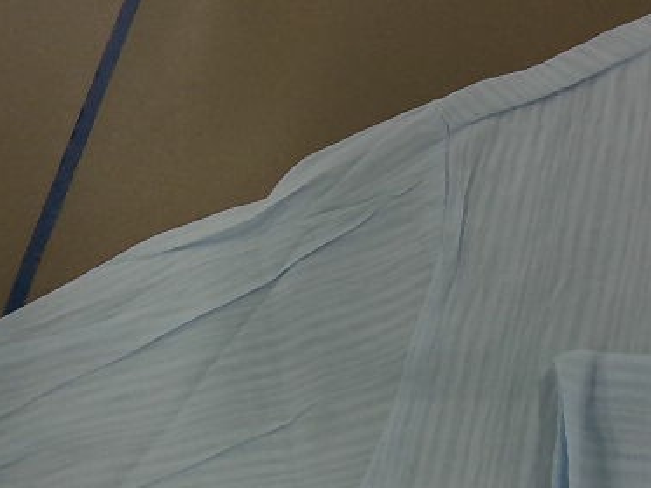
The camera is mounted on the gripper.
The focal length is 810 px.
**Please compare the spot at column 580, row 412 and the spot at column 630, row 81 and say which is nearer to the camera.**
spot at column 580, row 412

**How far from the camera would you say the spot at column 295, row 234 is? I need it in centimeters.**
32.4

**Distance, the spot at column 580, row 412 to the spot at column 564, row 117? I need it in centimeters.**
11.1

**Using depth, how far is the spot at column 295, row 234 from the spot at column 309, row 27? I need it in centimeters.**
10.1

